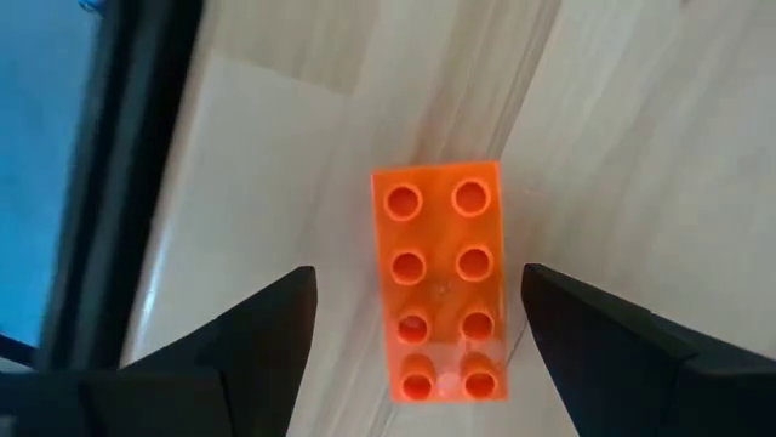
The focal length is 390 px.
Would you mind estimating how wide the orange-red studded brick is? A rough figure will do. Don't use digits.
=> three centimetres
How far back from the lens is the black frame rail? A rough figure will do. Don't use digits.
=> twelve centimetres
The orange-red studded brick: how long? A rough figure will do. Don't use digits.
=> six centimetres
